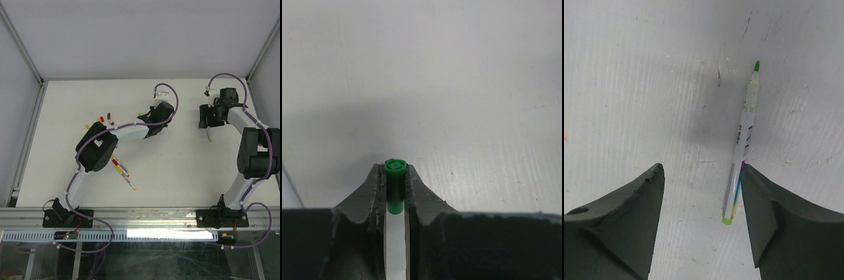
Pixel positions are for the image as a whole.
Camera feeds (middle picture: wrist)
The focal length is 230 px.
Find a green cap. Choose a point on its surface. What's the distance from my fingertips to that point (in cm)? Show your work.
Where the fingertips would meet: at (397, 170), depth: about 14.9 cm
Green cap: at (395, 183), depth: about 12.8 cm
Forward = object depth - fingertip depth = 12.8 - 14.9 = -2.1 cm
Right of the fingertips: about -0.1 cm
Down from the fingertips: about 0.5 cm
Total distance = sqrt(forward^2 + right^2 + down^2) = sqrt((-2.1)^2 + (-0.1)^2 + 0.5^2) = 2.2 cm
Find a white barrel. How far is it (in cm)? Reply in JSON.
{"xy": [395, 245], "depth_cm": 16.9}
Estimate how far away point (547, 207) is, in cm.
17.6
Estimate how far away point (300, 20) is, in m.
0.183
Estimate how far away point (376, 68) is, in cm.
18.1
